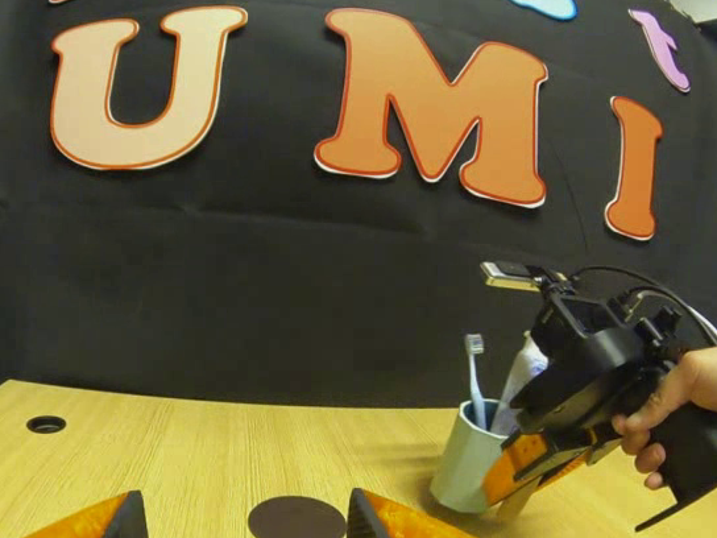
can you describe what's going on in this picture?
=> a hand holds a black gripper with orange fingers against a pale cup containing a toothbrush and a tube, on a wooden table in front of a black backdrop with colorful letters.
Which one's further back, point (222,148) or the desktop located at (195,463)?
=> point (222,148)
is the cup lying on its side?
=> no, it's upright
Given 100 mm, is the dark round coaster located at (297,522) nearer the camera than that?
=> no
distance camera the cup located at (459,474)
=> 377 mm
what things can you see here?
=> cup, toothbrush, tube, dark disc, handheld gripper, hand, big letters, table
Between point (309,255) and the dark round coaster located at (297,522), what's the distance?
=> 411 mm
